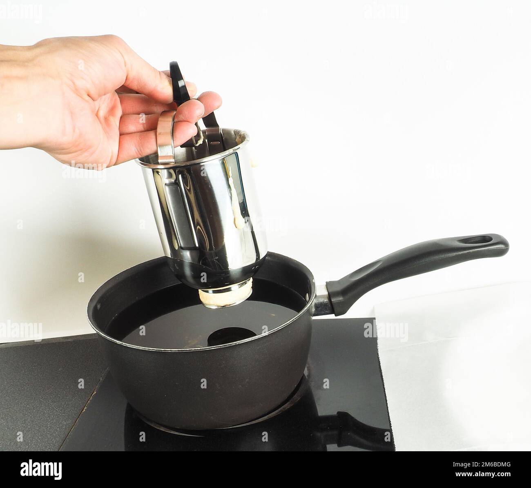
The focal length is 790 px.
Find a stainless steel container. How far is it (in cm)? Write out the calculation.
Pixel: (206, 209)
Endpoints: (175, 112), (228, 305)
Apparent size = √((228 − 175)² + (305 − 112)²) = 200 px
True size ≈ 14.3 cm
Depth = focal length × true size / apparent size = 790 × 14.3 / 200 = 56.5 cm
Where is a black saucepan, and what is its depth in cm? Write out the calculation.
Pixel: (237, 333)
Endpoints: (113, 371), (508, 247)
Apparent size = √((508 − 113)² + (371 − 247)²) = 414 px
True size ≈ 31.6 cm
Depth = focal length × true size / apparent size = 790 × 31.6 / 414 = 60.3 cm
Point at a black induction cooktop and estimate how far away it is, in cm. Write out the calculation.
Pixel: (293, 424)
Endpoints: (63, 443), (384, 390)
Apparent size = √((384 − 63)² + (443 − 390)²) = 325 px
True size ≈ 25.1 cm
Depth = focal length × true size / apparent size = 790 × 25.1 / 325 = 61.0 cm
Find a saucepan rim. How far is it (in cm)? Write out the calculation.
Pixel: (207, 347)
Endpoints: (90, 323), (313, 301)
Apparent size = √((313 − 90)² + (323 − 301)²) = 224 px
True size ≈ 16.3 cm
Depth = focal length × true size / apparent size = 790 × 16.3 / 224 = 57.5 cm
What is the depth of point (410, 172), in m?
0.703
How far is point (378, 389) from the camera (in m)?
0.632
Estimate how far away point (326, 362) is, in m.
0.676
